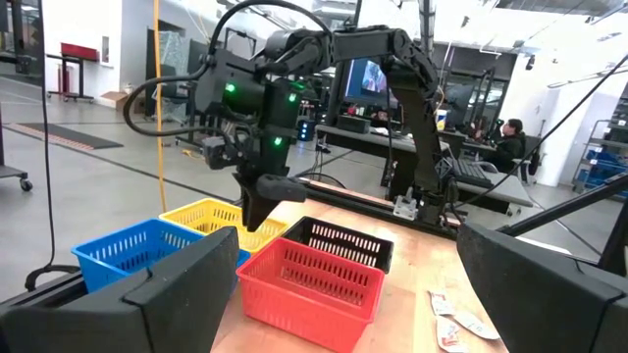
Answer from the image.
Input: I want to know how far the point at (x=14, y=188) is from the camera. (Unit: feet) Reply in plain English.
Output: 7.3 feet.
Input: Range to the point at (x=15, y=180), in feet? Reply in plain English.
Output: 7.7 feet or so.
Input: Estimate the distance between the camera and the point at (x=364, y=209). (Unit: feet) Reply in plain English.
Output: 2.5 feet, roughly.
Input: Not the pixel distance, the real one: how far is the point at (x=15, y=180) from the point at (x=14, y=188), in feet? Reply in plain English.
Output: ~0.6 feet
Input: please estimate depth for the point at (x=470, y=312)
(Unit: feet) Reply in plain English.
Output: Approximately 1.5 feet.
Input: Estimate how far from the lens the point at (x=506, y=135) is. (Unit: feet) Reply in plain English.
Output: Maybe 11.5 feet.
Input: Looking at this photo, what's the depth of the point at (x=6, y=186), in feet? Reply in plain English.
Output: The point at (x=6, y=186) sits about 7.4 feet away.
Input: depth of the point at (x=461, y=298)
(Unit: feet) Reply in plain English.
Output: It's about 1.6 feet away.
